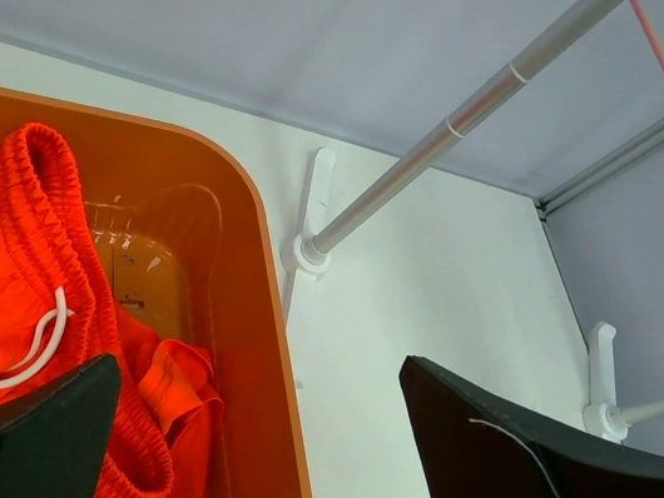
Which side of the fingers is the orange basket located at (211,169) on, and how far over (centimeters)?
The left/right displacement of the orange basket located at (211,169) relative to the tool tip is 4.8 cm to the left.
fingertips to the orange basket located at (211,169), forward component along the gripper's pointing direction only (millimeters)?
Ignoring sideways offset, the orange basket located at (211,169) is ahead of the fingertips along the gripper's axis by 271 mm.
